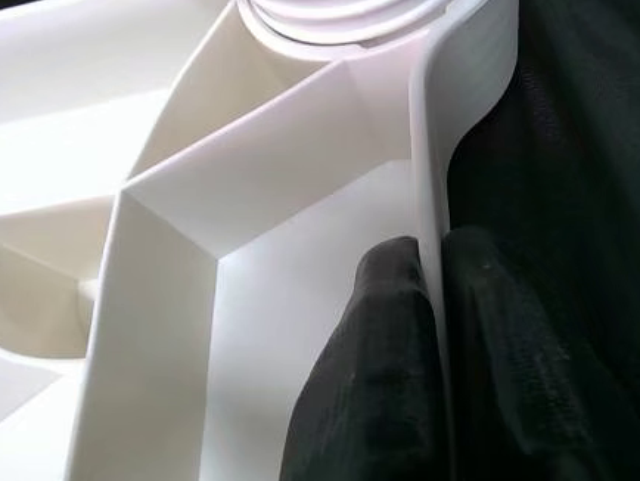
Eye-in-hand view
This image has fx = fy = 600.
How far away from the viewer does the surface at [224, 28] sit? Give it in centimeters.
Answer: about 15.0 centimeters
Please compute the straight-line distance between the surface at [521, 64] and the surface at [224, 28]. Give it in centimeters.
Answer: about 7.3 centimeters
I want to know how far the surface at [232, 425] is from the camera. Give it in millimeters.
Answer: about 130 millimeters
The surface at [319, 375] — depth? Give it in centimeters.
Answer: about 6.8 centimeters
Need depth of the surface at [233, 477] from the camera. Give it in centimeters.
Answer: about 12.4 centimeters
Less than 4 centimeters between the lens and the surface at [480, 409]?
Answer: no
